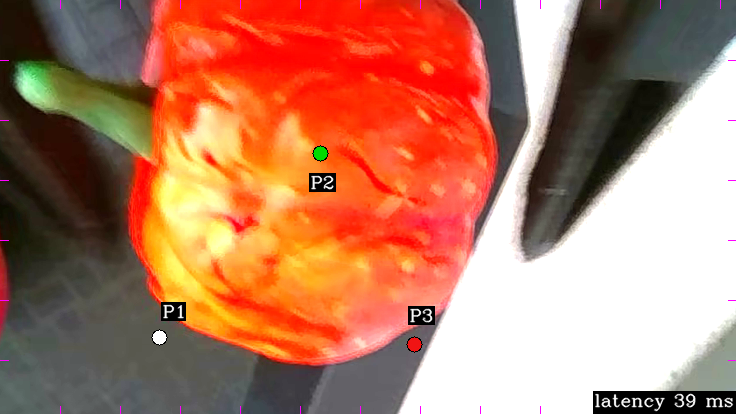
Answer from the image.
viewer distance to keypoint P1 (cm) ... 17.5
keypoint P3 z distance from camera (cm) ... 17.3
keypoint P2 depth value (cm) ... 8.2
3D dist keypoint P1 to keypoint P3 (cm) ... 8.1
